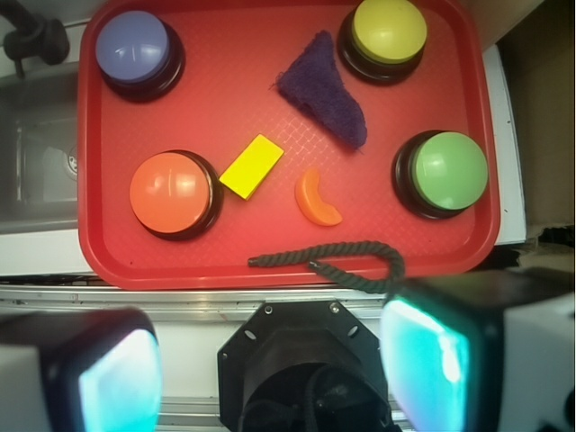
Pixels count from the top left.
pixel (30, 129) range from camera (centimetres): 29.4
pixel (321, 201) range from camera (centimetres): 28.1
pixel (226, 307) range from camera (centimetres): 28.2
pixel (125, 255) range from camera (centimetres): 28.8
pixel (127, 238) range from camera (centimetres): 28.8
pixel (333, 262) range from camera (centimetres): 28.4
